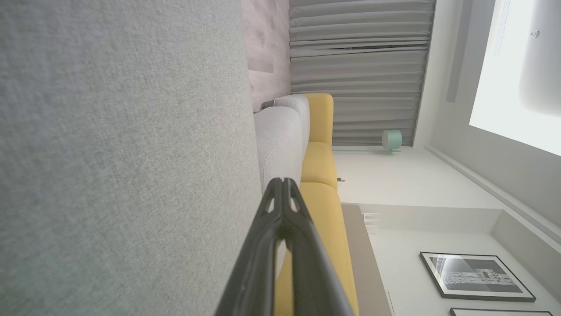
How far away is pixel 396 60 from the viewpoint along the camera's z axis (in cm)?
310.7

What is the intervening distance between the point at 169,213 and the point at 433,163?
3.435 metres

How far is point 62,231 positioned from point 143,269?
5.8 cm

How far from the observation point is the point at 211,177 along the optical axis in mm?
214

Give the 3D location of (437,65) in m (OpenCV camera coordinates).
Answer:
(2.212, -1.437, 2.935)

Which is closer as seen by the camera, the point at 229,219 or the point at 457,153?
the point at 229,219

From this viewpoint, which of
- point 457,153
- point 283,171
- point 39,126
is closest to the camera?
point 39,126

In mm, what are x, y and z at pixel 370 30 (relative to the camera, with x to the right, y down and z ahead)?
(1290, -1954, 3009)

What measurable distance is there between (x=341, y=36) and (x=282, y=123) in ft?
9.153

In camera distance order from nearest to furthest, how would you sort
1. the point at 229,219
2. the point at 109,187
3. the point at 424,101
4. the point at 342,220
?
the point at 109,187
the point at 229,219
the point at 342,220
the point at 424,101

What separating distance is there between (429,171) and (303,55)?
239.3cm

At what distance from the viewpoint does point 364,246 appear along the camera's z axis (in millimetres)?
1521

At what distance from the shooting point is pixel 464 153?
2646 mm

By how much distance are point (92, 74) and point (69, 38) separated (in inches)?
0.66

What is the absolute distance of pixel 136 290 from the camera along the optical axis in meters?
0.130

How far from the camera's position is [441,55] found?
2878 millimetres

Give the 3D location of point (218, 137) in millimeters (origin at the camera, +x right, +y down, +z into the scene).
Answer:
(-66, -32, 227)

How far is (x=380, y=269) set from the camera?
1.647 metres

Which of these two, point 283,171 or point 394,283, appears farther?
point 394,283

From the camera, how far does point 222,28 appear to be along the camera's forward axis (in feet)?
0.803

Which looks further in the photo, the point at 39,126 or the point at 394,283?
the point at 394,283

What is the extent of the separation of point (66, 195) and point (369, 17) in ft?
12.467

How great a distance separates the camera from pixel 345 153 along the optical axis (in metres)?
3.360
